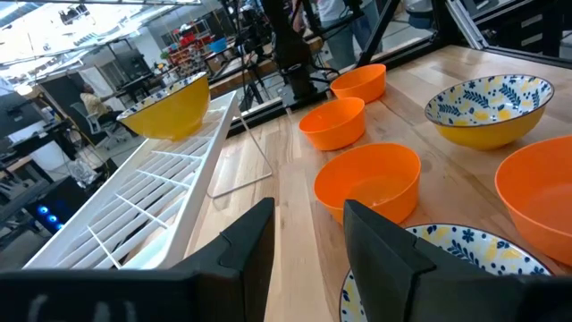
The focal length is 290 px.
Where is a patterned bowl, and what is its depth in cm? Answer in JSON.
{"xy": [479, 247], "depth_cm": 20.2}
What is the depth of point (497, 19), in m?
0.682
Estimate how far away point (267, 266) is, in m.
0.085
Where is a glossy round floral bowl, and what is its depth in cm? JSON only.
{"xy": [165, 116], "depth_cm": 31.0}
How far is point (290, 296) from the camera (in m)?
0.289
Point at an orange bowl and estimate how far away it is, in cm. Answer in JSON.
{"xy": [533, 179], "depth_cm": 26.6}
